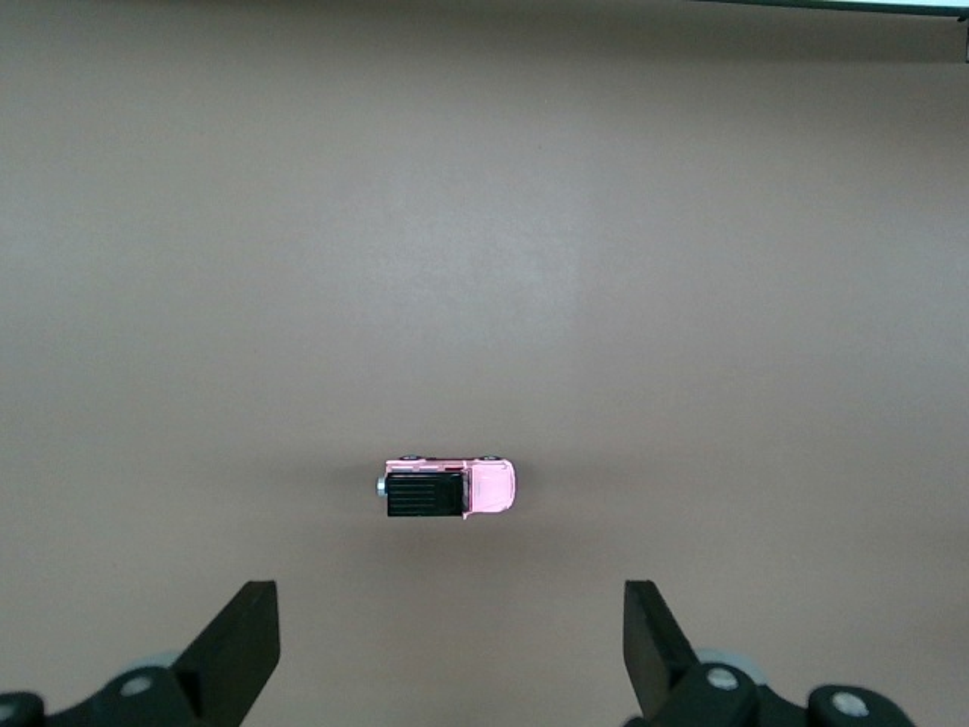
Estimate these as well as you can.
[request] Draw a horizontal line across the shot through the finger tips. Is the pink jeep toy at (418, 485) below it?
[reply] No.
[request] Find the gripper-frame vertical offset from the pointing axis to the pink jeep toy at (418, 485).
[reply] 77 mm down.
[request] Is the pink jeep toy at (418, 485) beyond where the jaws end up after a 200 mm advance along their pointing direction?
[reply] Yes.
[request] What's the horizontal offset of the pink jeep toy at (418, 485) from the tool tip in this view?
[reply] 55 mm to the left.
